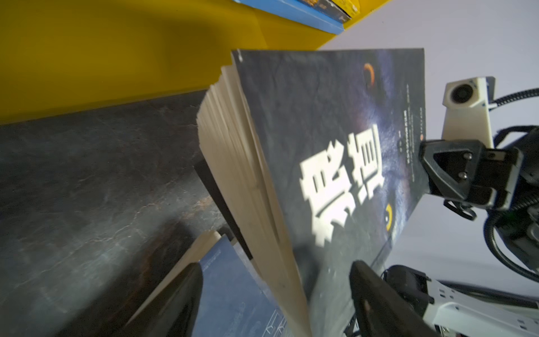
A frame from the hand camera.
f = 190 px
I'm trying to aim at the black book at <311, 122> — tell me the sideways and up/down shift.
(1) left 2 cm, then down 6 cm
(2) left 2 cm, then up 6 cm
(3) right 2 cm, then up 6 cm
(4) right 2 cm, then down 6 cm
3

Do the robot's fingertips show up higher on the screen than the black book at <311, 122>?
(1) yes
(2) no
2

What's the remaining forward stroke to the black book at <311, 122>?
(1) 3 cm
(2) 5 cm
1

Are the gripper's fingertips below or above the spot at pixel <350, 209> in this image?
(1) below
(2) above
1

